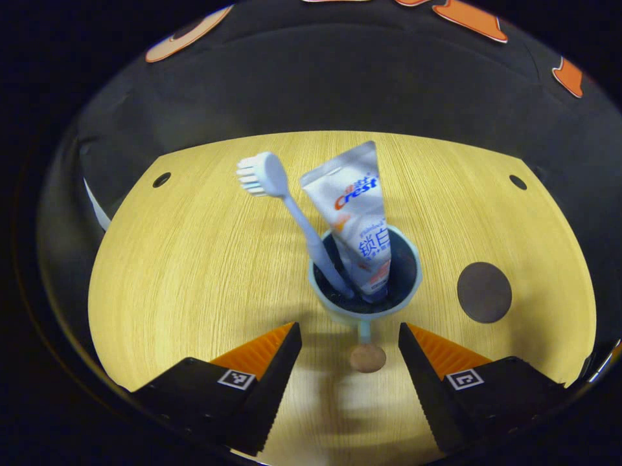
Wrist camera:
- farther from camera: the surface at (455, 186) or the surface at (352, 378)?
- The surface at (455, 186)
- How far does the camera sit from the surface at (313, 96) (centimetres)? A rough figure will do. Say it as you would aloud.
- Thirty centimetres
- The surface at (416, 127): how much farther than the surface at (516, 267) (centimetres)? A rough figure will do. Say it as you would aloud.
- Sixteen centimetres
